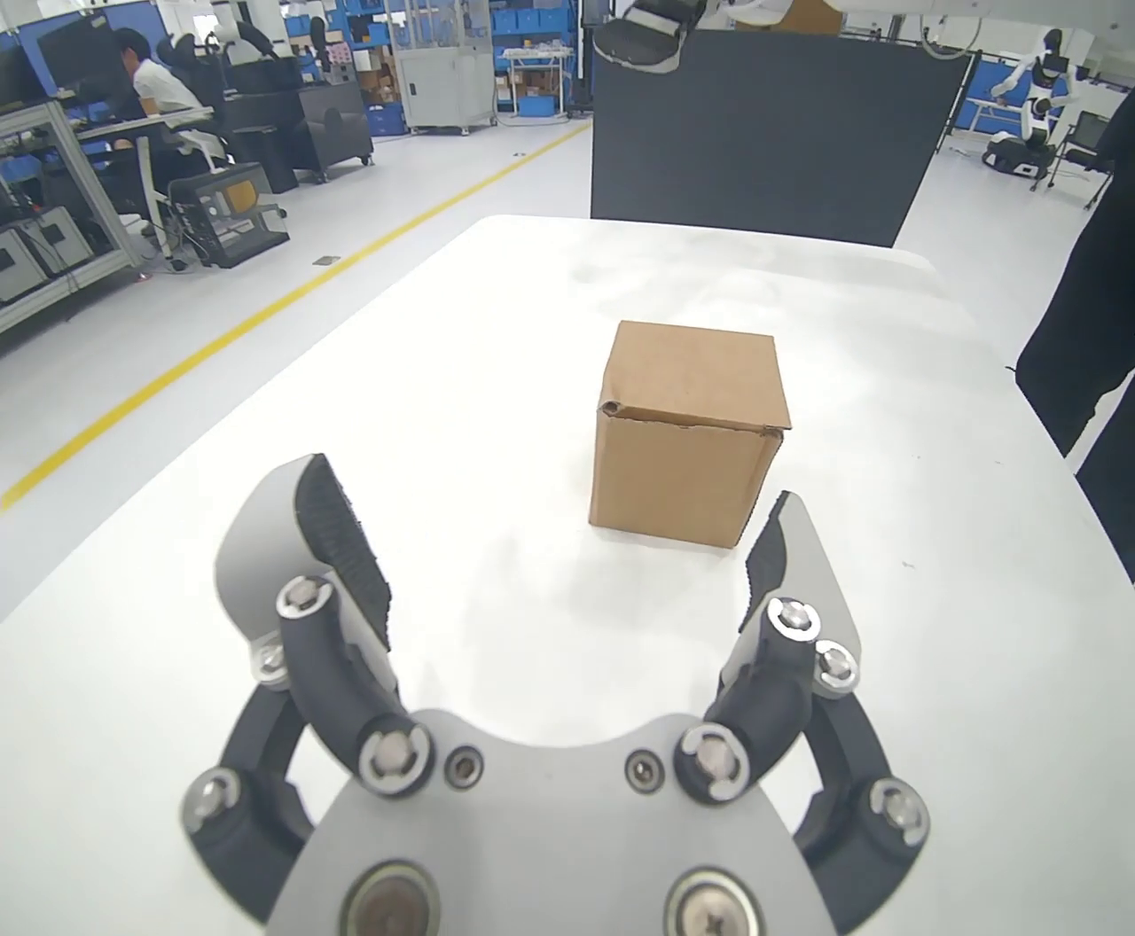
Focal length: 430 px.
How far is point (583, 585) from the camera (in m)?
0.215
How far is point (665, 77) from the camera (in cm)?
86.0
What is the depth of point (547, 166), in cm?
371.0
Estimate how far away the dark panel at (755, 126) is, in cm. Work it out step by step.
True size ~ 73.5 cm
Edges: (594, 111), (937, 145)
Apparent size = sqrt((937 - 594)**2 + (145 - 111)**2) = 345 px
Distance = focal length * true size / apparent size = 430 * 73.5 / 345 = 91.6 cm
